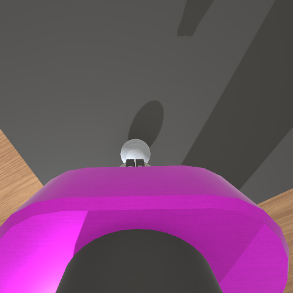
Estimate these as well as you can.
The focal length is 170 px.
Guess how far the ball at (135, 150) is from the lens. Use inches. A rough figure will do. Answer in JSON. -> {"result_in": 8}
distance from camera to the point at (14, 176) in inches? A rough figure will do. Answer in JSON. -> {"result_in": 46}
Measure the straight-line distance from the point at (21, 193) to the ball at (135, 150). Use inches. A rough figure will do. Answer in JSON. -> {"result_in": 55}
